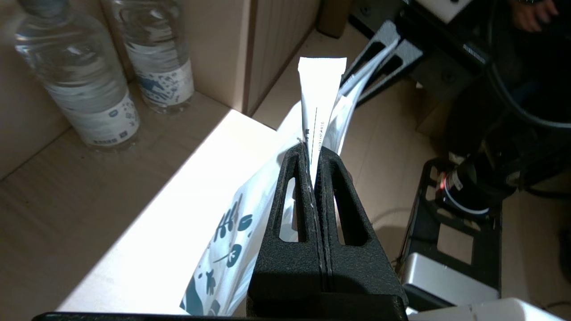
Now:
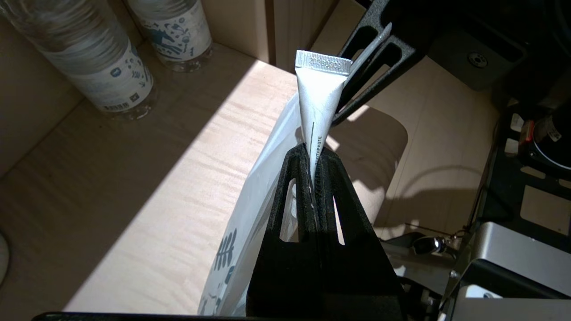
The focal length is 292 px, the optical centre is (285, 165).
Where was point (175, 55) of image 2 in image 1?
[161, 100]
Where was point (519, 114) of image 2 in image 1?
[436, 166]
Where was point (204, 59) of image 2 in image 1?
[186, 105]
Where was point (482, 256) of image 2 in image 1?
[409, 281]
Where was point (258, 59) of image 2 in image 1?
[233, 109]
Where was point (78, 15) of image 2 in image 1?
[94, 68]
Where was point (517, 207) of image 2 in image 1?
[434, 241]
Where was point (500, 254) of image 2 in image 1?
[422, 279]
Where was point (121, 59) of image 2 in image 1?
[120, 102]
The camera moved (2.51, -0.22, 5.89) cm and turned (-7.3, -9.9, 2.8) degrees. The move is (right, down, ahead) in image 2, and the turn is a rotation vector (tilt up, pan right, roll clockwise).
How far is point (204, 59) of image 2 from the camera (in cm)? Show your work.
In image 1: (186, 105)
Lens distortion: small
With the camera's turn undone = (186, 105) rotated by (7.3, 9.9, -2.8) degrees = (234, 72)
Disparity in x = 234 - 204 = 30 px
Pixels from centre = 234 - 285 = -51 px
Depth = (focal length · move right - pixels from centre · move ahead) / disparity = (292 · 2.51 - (-51) · 5.89) / 30 = (732.92 - (-300.39)) / 30 = 1033.31 / 30 = 34.4 cm
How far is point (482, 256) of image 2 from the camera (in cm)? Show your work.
In image 1: (409, 281)
Lens distortion: small
With the camera's turn undone = (409, 281) rotated by (7.3, 9.9, -2.8) degrees = (472, 241)
Disparity in y = 241 - 256 = -15 px
Pixels from centre = 241 - 165 = 76 px
Depth = (focal length · move down - pixels from centre · move ahead) / disparity = (292 · (-0.22) - 76 · 5.89) / (-15) = (-64.24 - 447.64) / (-15) = -511.88 / (-15) = 34.1 cm
